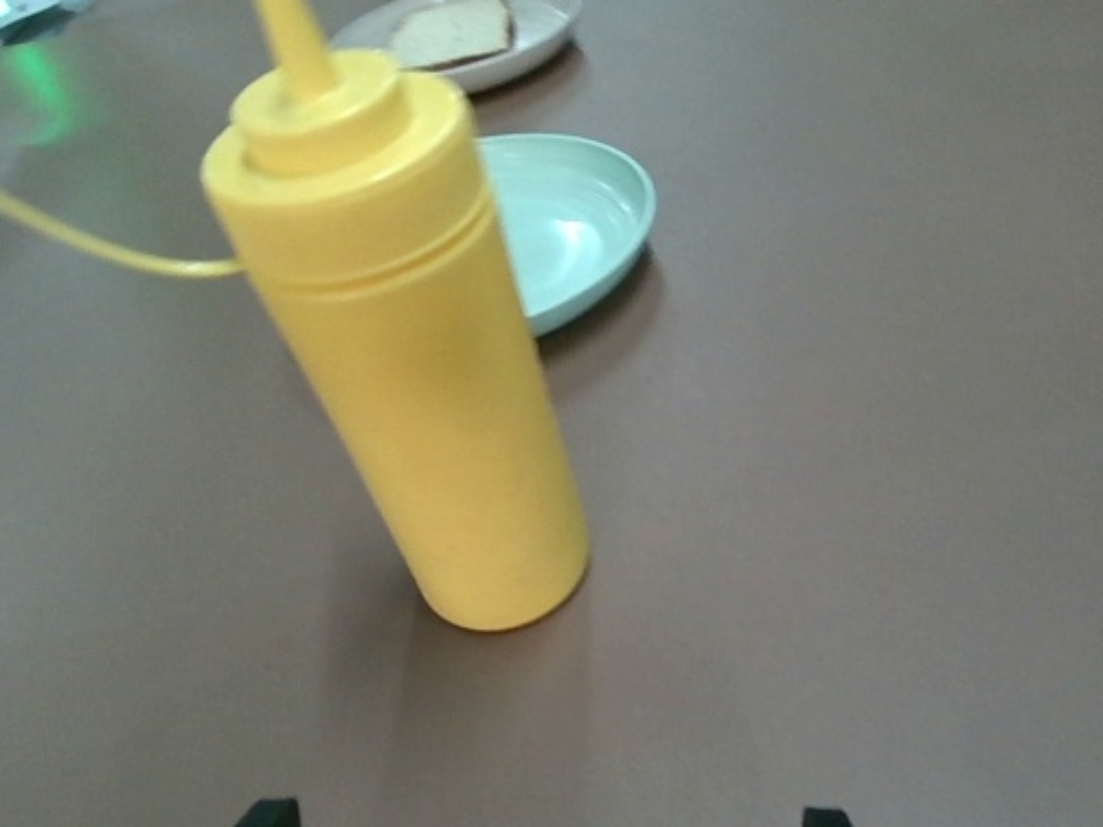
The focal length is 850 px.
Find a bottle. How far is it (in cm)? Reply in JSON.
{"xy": [343, 178], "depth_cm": 17.4}
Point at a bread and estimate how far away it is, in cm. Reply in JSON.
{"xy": [441, 36], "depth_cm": 65.5}
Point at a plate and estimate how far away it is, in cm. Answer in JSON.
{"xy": [362, 31], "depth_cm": 68.0}
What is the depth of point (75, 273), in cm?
51.8
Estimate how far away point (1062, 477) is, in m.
0.298
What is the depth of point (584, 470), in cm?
33.7
